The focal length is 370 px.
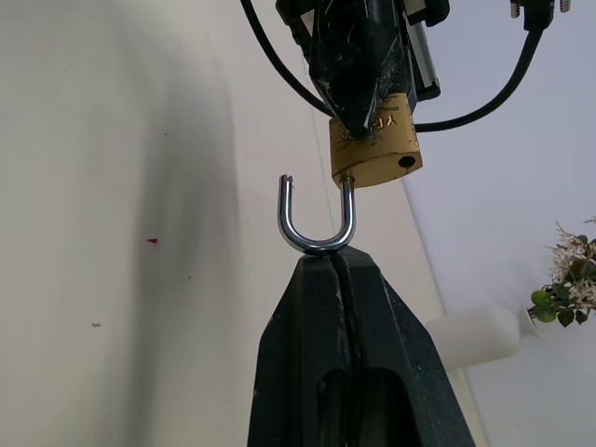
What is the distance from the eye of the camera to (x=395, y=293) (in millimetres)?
79

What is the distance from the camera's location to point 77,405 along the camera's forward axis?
142mm

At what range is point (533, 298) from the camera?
0.57m

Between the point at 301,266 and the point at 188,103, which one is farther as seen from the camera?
the point at 188,103

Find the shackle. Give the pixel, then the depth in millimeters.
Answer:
[348, 212], 97 millimeters

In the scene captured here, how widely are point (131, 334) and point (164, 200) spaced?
0.279 feet

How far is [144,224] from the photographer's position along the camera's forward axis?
20.5 cm

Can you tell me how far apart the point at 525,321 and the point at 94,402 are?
635 millimetres

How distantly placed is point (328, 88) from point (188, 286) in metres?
0.15

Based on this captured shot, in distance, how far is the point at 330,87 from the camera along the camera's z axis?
0.336 ft

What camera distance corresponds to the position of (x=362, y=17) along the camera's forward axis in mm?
104

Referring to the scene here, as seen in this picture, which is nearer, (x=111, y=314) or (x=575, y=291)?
(x=111, y=314)

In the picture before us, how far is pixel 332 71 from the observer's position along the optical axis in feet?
0.33

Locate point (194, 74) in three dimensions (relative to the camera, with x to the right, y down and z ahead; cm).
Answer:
(-8.4, -12.7, 31.1)

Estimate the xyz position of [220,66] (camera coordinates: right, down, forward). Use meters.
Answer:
(-0.070, -0.150, 0.350)

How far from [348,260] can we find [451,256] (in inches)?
26.56

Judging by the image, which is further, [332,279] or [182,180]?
[182,180]

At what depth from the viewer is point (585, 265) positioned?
1.690 ft
